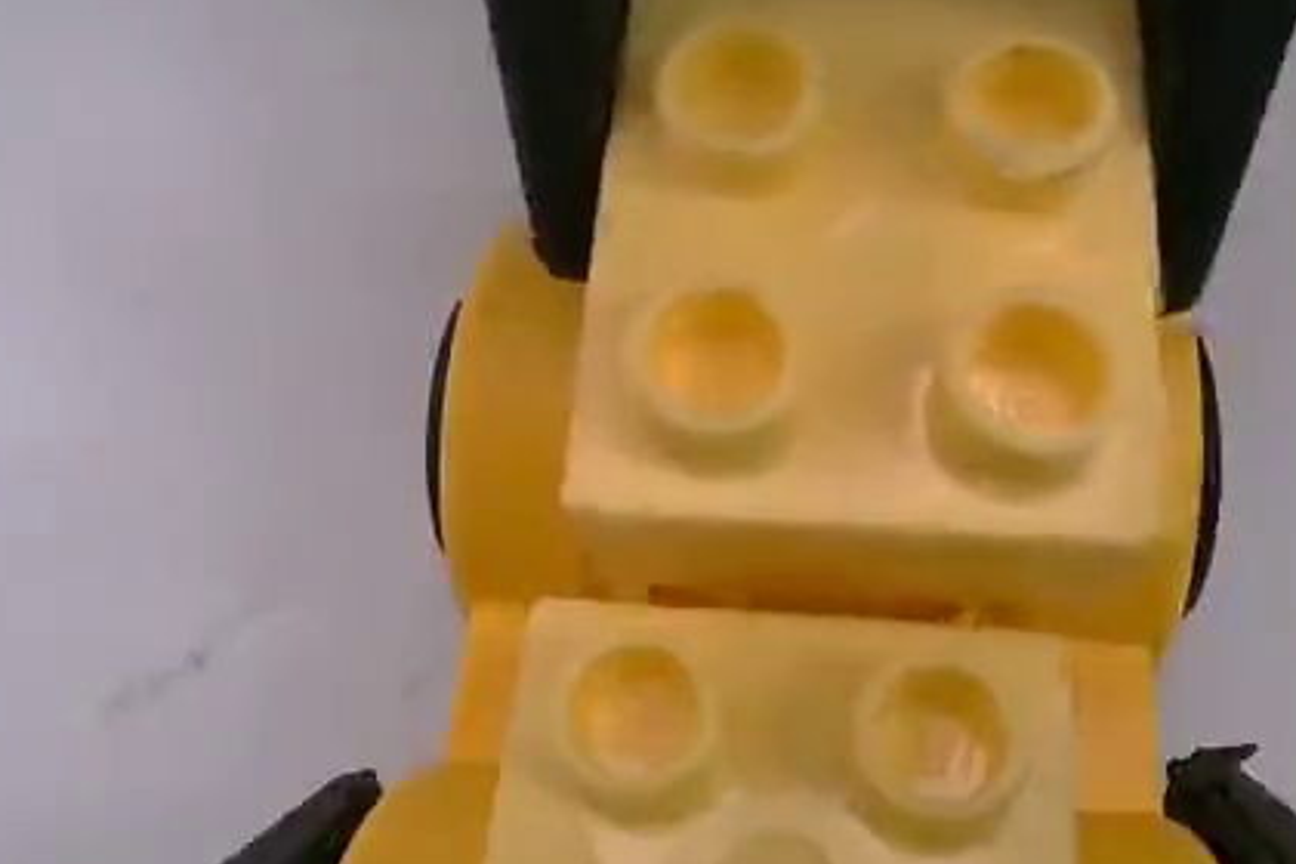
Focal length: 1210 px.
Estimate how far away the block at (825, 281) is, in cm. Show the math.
Real size ≈ 3.3 cm
Edge pixels: (594, 271), (1155, 297)
Size in the image = √((1155 − 594)² + (297 − 271)²) = 562 px
Depth = focal length × real size / size in the image = 1210 × 3.3 / 562 = 7.1 cm
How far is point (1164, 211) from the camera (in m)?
0.077
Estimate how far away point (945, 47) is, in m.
0.077
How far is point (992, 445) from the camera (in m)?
0.065
